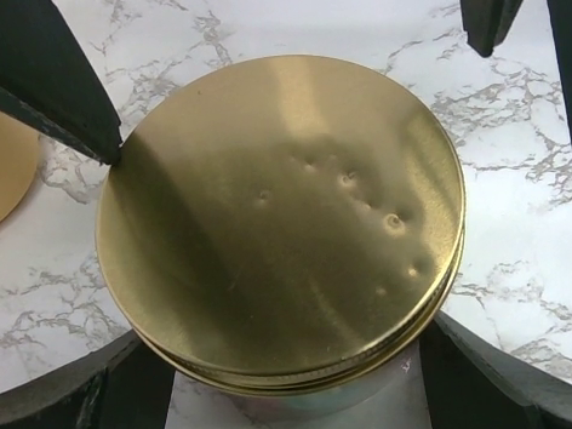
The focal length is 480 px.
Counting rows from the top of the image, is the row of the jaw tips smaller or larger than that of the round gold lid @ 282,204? Larger
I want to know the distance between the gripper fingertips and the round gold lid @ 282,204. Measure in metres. About 0.058 metres
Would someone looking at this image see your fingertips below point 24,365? No
